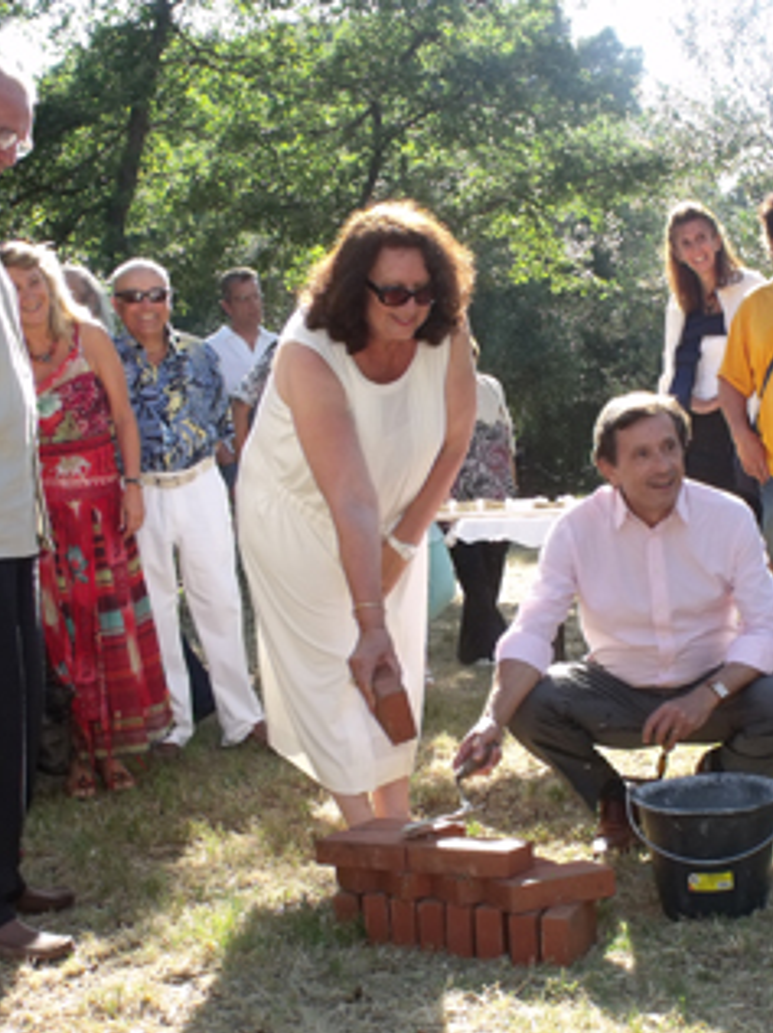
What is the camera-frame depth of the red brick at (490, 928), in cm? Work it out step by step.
Edges: (486, 904), (487, 959)
Actual span across the line of sight ≈ 13.2 cm
Span in the image = sqrt((487 - 486)^2 + (959 - 904)^2) = 55 px
Focal length ≈ 1470 px
Depth = focal length * actual span / span in the image = 1470 * 13.2 / 55 = 352.8 cm
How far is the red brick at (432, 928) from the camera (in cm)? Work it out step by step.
Edges: (430, 898), (430, 950)
Actual span across the line of sight ≈ 12.8 cm
Span in the image = 950 - 898 = 52 px
Depth = focal length * actual span / span in the image = 1470 * 12.8 / 52 = 361.8 cm
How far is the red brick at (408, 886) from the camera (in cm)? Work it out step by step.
Edges: (389, 883), (434, 886)
Actual span across the line of sight ≈ 11.2 cm
Span in the image = sqrt((434 - 389)^2 + (886 - 883)^2) = 45 px
Depth = focal length * actual span / span in the image = 1470 * 11.2 / 45 = 365.9 cm
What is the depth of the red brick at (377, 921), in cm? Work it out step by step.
Edges: (375, 893), (376, 943)
Actual span across the line of sight ≈ 12.5 cm
Span in the image = sqrt((376 - 375)^2 + (943 - 893)^2) = 50 px
Depth = focal length * actual span / span in the image = 1470 * 12.5 / 50 = 367.5 cm
